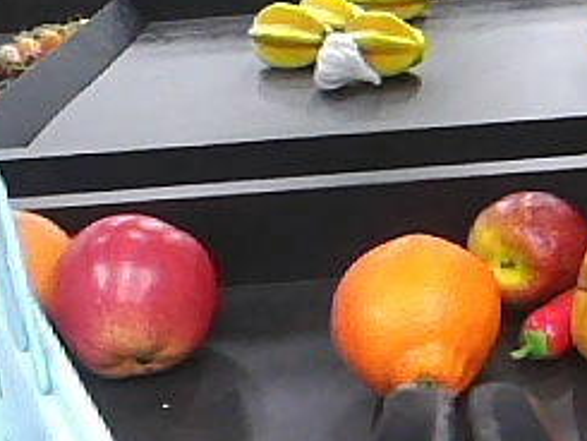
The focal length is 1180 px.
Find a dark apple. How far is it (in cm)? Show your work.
Pixel: (135, 293)
Edge pixels: (121, 377), (150, 217)
Size in pixels = sqrt((150 - 121)^2 + (377 - 217)^2) = 163 px
Physical size: about 9.4 cm
Distance from the camera = focal length * physical size / size in pixels = 1180 * 9.4 / 163 = 68.0 cm
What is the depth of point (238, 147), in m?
0.88
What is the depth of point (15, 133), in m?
1.13
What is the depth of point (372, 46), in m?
1.20
